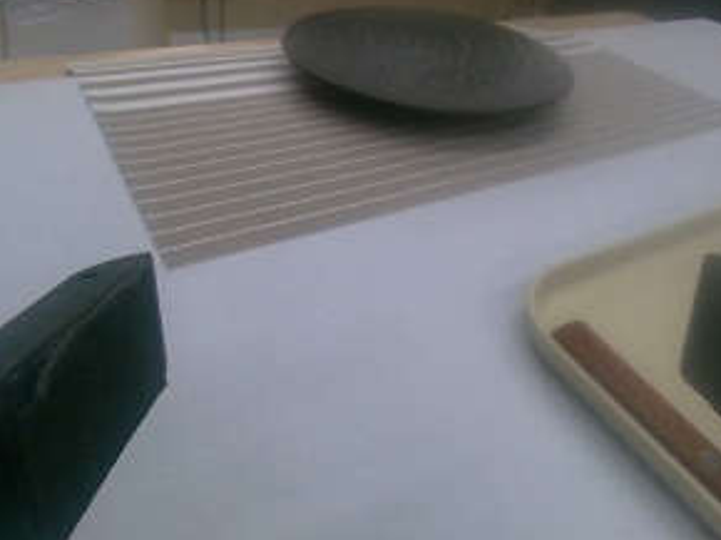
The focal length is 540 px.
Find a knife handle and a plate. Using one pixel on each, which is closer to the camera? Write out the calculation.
Knife handle: pixel (687, 446), depth: about 16.3 cm
Plate: pixel (428, 58), depth: about 41.9 cm
Compare the depths: 16.3 < 41.9
Closer to the camera: knife handle
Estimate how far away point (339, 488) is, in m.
0.157
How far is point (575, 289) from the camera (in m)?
0.229
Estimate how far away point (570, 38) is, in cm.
53.4
